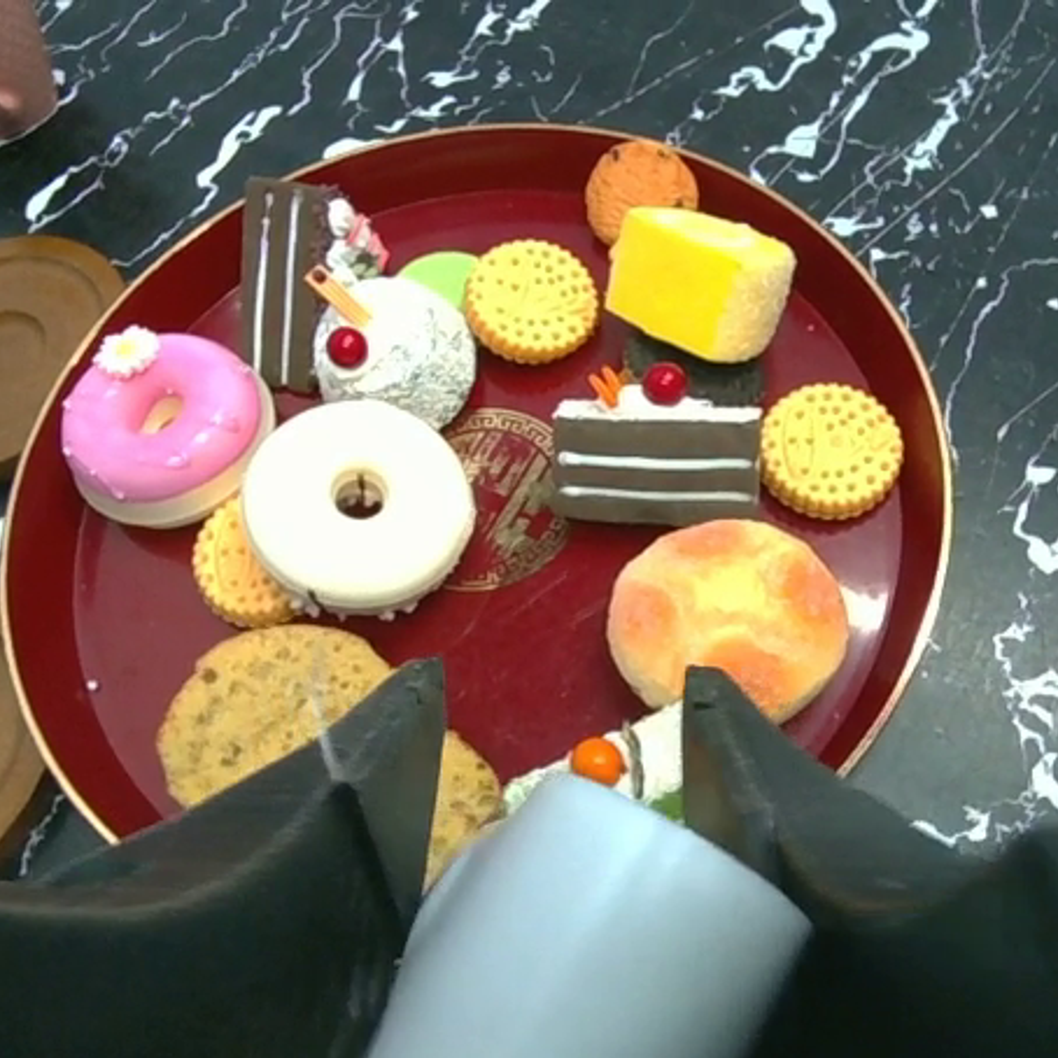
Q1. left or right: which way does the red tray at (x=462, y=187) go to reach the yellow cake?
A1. right

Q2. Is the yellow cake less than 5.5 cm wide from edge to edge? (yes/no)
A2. Yes

